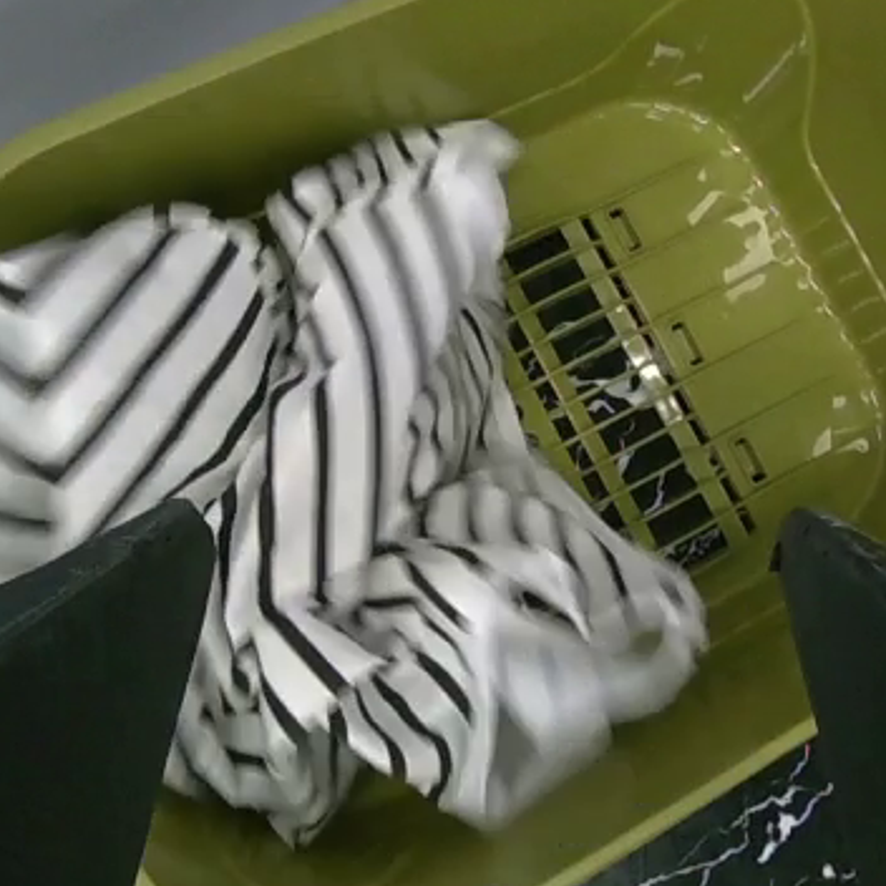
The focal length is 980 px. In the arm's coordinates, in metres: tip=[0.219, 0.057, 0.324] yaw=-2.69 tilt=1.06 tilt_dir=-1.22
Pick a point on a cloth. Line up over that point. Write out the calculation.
Cloth: at (426, 615)
Going straight down, the gripper lands at: (401, 568)
Error right in the image ≈ 0.009 m
Error up in the image ≈ -0.016 m
Image right, in the arm's axes = (cos(yaw), sin(yaw)) = (cos(-2.69), sin(-2.69)) = (-0.900, -0.436)
Image up, in the arm's axes = (-sin(yaw), cos(yaw)) = (0.436, -0.900)
Move = error right × image right + error up × image up = 0.009 × (-0.900, -0.436) + (-0.016) × (0.436, -0.900) = (-0.015, 0.010) m
Goal = tip + move = (0.219, 0.057) + (-0.015, 0.010) = (0.204, 0.067) m
Length of the move = √((-0.015)² + 0.010²) = 0.018 m
Already lined up (within 0.02 m)? 0.018 < 0.02, so yes
